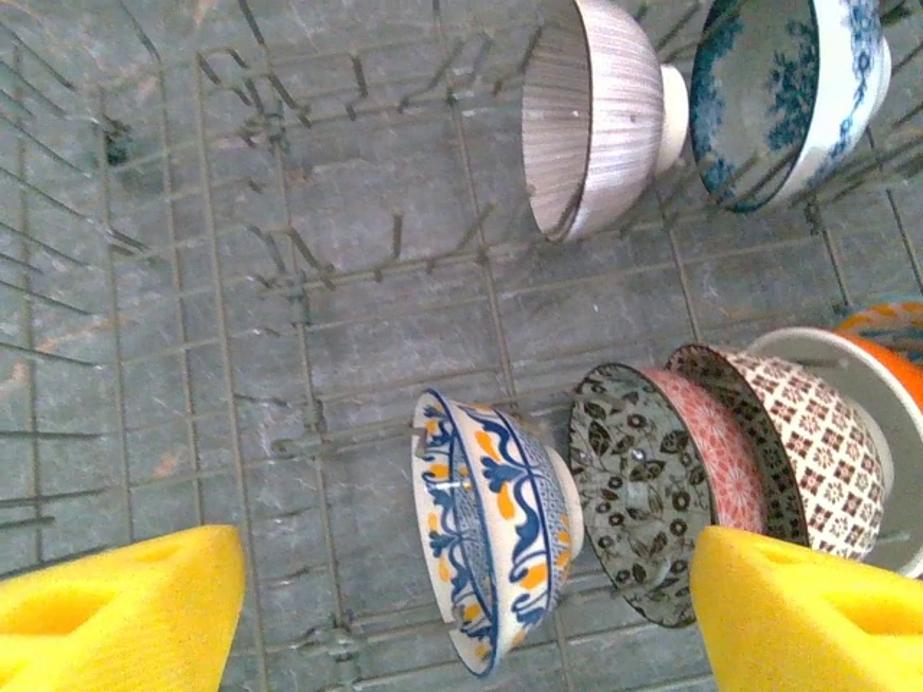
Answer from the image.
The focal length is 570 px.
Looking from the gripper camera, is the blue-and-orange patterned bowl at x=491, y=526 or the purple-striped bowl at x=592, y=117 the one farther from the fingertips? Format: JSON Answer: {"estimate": "purple-striped bowl"}
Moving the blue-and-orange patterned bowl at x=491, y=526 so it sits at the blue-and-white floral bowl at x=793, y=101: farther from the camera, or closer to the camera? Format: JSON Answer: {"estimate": "farther"}
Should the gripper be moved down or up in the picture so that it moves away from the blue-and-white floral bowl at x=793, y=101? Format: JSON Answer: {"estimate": "down"}
